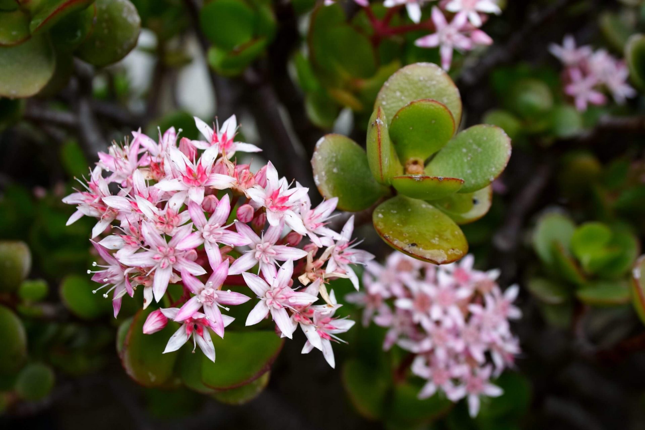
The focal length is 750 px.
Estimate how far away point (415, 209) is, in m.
0.16
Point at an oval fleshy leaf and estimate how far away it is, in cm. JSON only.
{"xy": [419, 230], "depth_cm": 14.9}
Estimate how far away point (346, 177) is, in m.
0.15
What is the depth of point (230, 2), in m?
0.19
